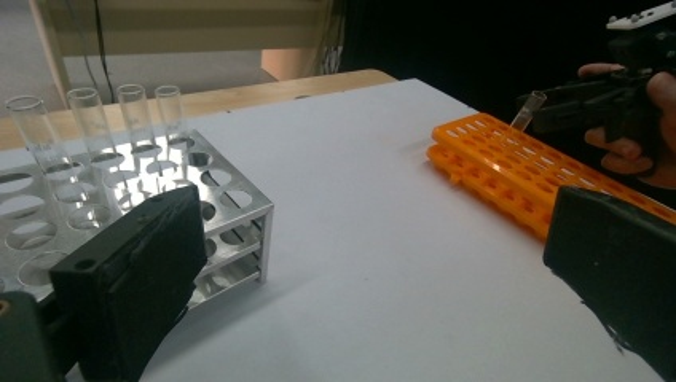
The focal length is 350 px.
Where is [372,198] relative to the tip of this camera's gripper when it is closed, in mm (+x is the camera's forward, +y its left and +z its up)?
(246, -26, -6)

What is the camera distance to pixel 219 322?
0.731ft

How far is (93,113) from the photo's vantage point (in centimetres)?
19.5

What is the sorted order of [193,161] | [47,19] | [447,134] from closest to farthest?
[193,161] < [447,134] < [47,19]

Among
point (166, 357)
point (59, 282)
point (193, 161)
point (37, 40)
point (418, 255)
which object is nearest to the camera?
point (59, 282)

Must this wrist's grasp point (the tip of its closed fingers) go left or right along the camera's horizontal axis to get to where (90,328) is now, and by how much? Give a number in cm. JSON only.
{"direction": "left", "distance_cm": 5.0}

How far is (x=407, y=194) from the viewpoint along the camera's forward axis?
0.373 m

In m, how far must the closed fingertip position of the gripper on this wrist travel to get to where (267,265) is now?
0.154

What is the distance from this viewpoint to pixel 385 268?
0.287 meters

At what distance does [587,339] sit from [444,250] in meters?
0.126

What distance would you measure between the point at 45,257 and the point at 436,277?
0.257m

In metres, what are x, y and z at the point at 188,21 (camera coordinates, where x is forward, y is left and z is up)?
(1.450, 0.628, 0.716)

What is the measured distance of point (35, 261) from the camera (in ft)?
0.498

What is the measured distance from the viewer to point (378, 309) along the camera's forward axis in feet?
0.833

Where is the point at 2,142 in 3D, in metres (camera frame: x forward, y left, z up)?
(0.347, 0.338, 0.049)

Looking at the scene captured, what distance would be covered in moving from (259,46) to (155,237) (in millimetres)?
1844

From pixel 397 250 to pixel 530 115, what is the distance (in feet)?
0.701

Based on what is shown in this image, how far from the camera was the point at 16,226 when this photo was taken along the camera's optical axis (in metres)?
0.164

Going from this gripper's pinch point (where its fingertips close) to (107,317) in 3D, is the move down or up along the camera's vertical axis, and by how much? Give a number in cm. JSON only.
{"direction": "down", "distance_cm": 1.9}

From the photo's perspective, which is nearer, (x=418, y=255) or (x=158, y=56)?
(x=418, y=255)

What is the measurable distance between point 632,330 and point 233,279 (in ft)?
0.689

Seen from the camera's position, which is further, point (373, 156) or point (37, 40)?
point (37, 40)

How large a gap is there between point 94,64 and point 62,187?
4.787ft

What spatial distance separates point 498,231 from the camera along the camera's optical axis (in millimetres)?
354

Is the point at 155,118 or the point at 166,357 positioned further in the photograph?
the point at 155,118

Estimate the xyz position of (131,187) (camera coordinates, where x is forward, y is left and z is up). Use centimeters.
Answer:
(19.9, 11.9, 0.2)

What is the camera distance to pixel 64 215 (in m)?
0.174
